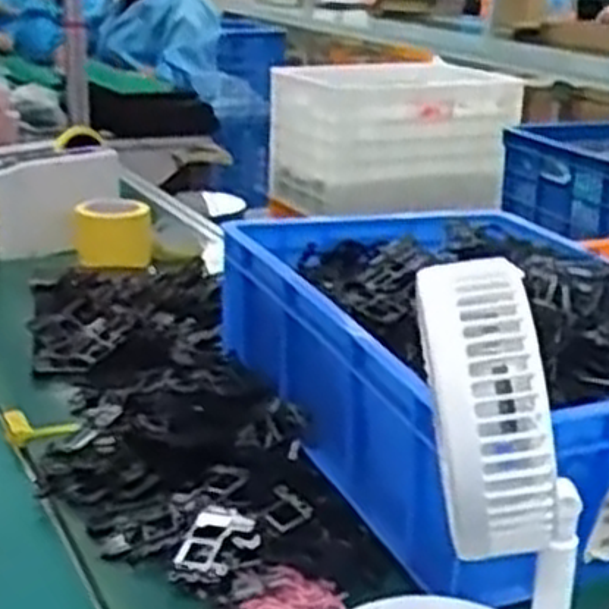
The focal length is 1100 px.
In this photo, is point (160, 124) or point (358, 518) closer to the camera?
point (358, 518)

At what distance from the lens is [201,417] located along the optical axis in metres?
0.981

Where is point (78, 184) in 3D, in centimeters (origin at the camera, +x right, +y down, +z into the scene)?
(-32.8, -17.4, 160.4)

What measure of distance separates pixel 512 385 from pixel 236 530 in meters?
0.347

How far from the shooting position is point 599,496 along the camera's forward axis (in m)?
0.749

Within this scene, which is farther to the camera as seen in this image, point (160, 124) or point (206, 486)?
point (160, 124)

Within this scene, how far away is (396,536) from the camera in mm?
807

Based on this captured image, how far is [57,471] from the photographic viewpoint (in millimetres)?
944

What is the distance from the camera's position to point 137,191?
5.510ft

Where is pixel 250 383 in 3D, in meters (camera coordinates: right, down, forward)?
(-0.052, 0.076, 1.042)

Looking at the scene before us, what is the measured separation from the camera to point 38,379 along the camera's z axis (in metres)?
1.168

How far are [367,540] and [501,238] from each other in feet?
1.105

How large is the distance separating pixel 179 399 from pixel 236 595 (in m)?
0.264

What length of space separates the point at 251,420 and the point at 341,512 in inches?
6.21

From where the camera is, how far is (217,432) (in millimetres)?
961

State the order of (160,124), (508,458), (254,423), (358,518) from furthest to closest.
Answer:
(160,124), (254,423), (358,518), (508,458)

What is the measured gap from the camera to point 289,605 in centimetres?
76.5

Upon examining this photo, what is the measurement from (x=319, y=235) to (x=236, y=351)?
152 mm

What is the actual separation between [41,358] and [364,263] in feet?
1.165

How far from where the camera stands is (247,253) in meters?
1.067

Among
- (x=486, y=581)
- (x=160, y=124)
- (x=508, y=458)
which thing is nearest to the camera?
(x=508, y=458)

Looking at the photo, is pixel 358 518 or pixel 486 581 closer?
pixel 486 581

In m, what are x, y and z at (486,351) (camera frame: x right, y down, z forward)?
(0.088, 0.023, 0.529)
